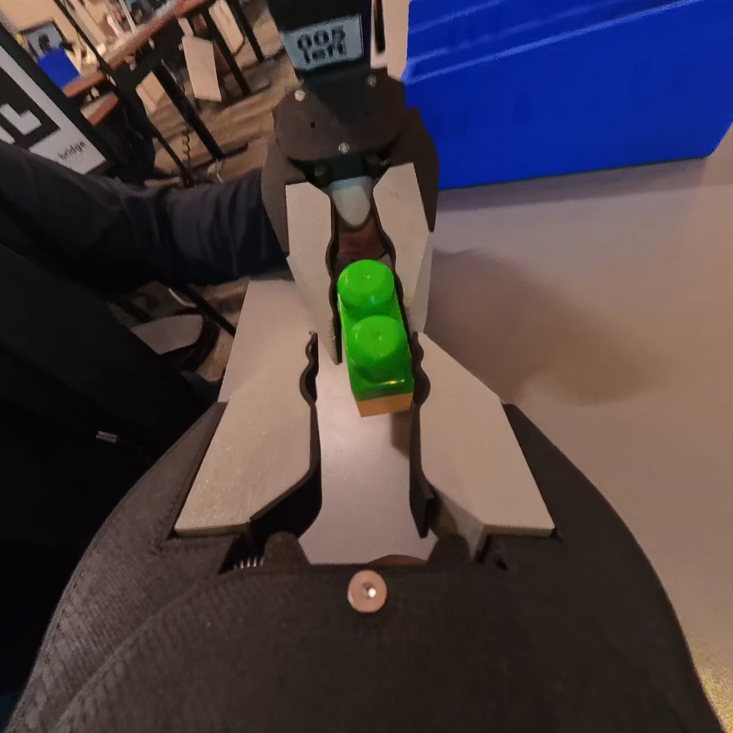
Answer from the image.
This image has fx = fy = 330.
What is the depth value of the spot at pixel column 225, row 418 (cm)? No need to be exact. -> About 9 cm
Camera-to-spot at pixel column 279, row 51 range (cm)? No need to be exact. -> About 379 cm
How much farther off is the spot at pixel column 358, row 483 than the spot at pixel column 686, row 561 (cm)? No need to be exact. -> About 7 cm
